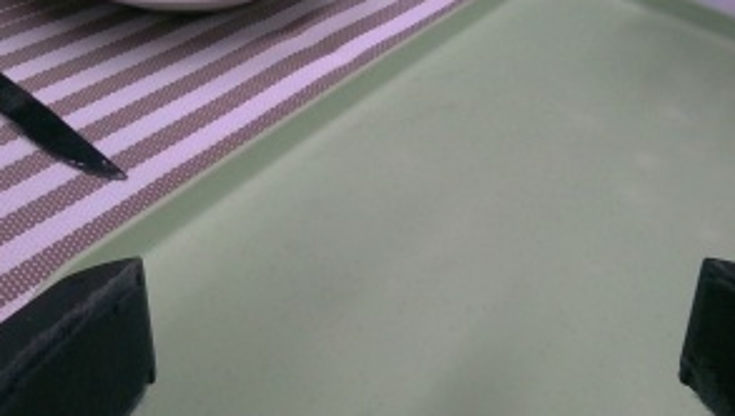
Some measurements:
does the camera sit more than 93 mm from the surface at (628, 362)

yes

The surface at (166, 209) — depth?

about 18.8 cm

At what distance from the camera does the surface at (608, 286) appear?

about 19.3 cm

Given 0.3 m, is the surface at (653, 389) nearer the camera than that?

yes

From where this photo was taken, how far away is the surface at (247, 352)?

about 16.3 cm

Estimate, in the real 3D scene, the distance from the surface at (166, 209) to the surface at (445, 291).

about 10.0 cm

